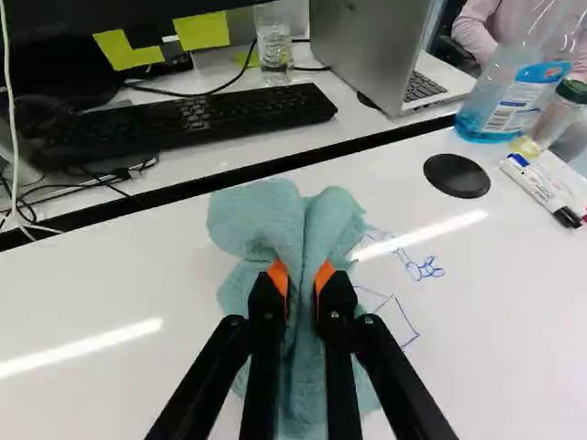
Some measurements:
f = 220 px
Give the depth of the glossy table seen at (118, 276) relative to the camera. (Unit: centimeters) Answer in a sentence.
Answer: Measured from the camera, the glossy table seen at (118, 276) is 23.5 centimeters away.
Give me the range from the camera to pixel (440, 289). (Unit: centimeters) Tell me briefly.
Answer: The photo places pixel (440, 289) at a depth of 22.7 centimeters.
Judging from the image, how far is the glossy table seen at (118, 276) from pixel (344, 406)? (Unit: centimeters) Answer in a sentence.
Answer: The distance from the glossy table seen at (118, 276) to pixel (344, 406) is 26.2 centimeters.
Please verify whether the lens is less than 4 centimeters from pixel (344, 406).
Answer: No.
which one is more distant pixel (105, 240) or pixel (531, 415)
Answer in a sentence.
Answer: Between pixel (105, 240) and pixel (531, 415), the greater distance from the camera belongs to pixel (105, 240).
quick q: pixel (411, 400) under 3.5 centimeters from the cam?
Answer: No.
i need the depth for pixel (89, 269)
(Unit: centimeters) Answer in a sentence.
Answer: From the look of it, pixel (89, 269) is 23.8 centimeters from the camera.
